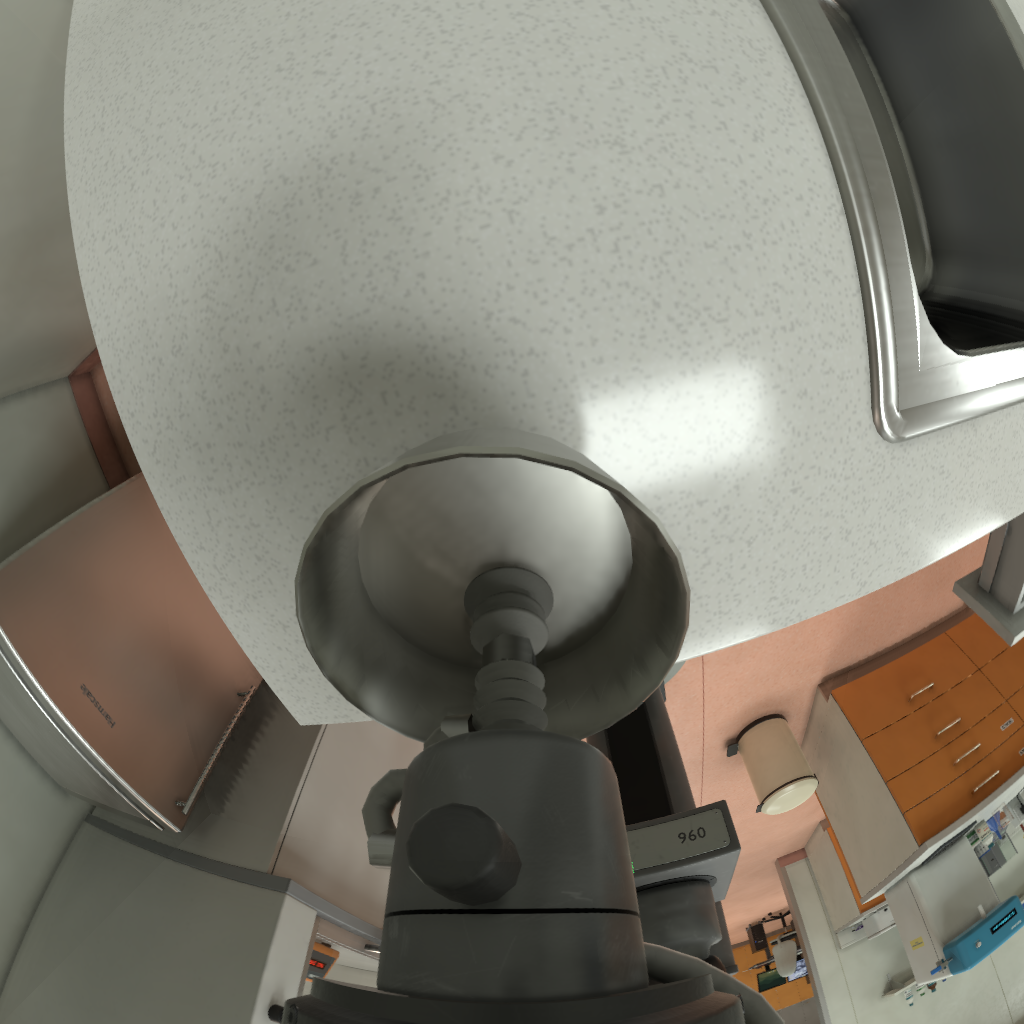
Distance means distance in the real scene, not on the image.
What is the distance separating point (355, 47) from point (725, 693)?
5.941 ft

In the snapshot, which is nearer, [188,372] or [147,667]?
[188,372]

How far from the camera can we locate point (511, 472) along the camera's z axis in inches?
4.21

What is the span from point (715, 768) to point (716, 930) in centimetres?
163.0

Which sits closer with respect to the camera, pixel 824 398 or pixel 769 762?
pixel 824 398

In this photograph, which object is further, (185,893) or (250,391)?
(185,893)

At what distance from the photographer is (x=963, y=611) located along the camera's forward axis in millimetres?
1316

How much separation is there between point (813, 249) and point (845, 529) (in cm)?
13.3

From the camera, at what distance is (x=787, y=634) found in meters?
1.326

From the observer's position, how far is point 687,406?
15.8cm

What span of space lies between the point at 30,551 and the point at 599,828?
32.59 inches

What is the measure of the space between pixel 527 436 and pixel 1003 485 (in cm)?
33.1

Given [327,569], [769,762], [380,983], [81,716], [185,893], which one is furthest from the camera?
[769,762]

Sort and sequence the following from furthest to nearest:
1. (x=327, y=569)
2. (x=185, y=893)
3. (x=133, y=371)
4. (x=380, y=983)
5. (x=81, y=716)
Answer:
(x=185, y=893) → (x=81, y=716) → (x=133, y=371) → (x=327, y=569) → (x=380, y=983)

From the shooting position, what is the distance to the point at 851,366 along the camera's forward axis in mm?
147

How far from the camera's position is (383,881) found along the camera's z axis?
773mm

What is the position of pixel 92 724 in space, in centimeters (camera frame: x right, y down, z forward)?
(-66.4, 33.7, 42.2)

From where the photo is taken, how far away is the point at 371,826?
0.219 ft

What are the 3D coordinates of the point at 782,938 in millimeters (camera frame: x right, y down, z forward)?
(3599, 5674, 3144)

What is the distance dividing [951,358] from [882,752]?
1.643 m

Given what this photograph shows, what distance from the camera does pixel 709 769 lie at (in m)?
1.666

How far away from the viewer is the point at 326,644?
0.333ft

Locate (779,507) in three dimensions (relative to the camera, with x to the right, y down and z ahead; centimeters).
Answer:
(12.0, -0.2, 17.5)
